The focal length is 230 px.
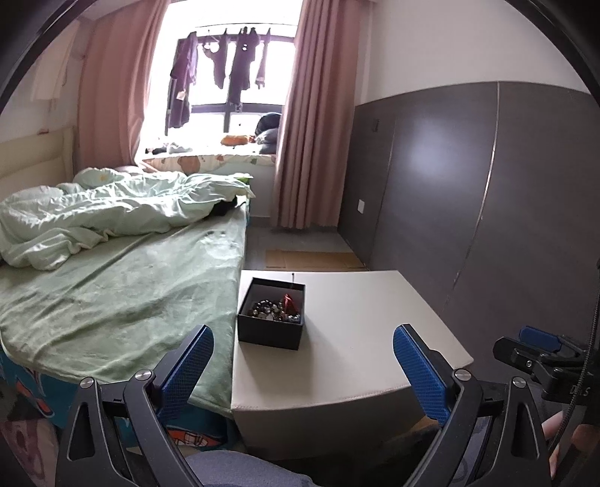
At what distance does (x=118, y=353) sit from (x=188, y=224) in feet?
1.93

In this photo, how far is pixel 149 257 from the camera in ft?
1.82

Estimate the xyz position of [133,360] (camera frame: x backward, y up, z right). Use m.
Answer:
(-0.271, -0.160, -0.269)

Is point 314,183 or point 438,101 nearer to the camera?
point 438,101

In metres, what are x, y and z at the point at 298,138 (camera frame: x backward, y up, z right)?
(-1.591, 0.935, -0.026)

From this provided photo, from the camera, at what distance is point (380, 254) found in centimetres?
138.4

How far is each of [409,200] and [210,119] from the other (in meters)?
2.45

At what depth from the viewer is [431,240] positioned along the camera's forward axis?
0.92 m

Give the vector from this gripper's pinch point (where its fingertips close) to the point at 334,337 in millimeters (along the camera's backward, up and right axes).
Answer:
(-268, -103, 60)

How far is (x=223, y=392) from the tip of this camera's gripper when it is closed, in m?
0.24

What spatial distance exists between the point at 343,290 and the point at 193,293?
13.39 inches

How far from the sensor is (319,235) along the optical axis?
202.0 cm

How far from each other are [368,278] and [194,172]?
1.73 meters

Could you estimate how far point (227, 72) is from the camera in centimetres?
168.1

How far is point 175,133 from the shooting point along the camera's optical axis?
218.0 centimetres

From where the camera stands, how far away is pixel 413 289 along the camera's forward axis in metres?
0.55

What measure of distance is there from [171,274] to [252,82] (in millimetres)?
2304

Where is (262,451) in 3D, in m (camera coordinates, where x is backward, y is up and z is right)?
(-0.359, -0.403, -0.083)

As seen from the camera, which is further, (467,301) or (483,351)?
(467,301)

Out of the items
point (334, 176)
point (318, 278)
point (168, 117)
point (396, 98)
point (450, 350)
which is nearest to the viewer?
point (450, 350)

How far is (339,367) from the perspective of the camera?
13.21 inches

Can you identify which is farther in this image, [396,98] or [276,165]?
[276,165]

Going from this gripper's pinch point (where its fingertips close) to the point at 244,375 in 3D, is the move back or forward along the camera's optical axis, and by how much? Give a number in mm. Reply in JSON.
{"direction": "forward", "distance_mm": 171}

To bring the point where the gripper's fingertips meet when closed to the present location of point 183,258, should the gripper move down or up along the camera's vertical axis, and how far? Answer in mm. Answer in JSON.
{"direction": "up", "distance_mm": 42}

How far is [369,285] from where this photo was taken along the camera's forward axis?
564 mm

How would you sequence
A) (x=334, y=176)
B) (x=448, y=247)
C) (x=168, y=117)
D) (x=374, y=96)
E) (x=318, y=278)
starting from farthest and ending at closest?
(x=168, y=117), (x=334, y=176), (x=374, y=96), (x=448, y=247), (x=318, y=278)

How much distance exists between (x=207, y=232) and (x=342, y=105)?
1.54 meters
